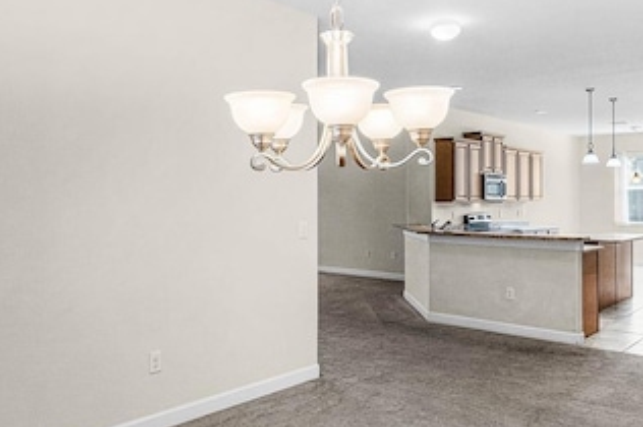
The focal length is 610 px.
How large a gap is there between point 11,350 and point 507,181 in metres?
8.29

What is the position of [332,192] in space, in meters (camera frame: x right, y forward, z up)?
(0.20, 10.46, 0.37)

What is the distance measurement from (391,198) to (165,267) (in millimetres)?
6546

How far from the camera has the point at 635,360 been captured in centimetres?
484

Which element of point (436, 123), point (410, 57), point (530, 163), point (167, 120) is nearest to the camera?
point (436, 123)

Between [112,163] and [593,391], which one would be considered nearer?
[112,163]

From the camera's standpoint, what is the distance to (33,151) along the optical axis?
2904 millimetres

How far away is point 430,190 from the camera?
29.5ft

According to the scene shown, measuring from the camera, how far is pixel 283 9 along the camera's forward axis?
4090mm

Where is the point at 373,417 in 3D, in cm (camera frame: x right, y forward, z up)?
(31, 363, -120)

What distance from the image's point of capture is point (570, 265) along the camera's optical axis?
5.48 m

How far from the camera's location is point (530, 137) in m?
11.0

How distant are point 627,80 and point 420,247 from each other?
2906mm

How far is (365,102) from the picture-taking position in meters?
1.73

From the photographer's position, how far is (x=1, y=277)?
2.81m

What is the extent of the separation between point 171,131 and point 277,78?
93 cm

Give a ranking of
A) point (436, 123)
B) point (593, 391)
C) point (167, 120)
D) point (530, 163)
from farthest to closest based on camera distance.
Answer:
point (530, 163), point (593, 391), point (167, 120), point (436, 123)

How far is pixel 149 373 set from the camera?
3.39 m

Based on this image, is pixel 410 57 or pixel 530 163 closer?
pixel 410 57

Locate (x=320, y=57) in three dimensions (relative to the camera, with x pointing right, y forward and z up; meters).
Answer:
(0.00, 5.70, 1.46)

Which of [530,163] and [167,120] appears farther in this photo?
[530,163]

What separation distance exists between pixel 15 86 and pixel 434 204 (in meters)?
6.86

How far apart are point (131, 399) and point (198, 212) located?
107 cm
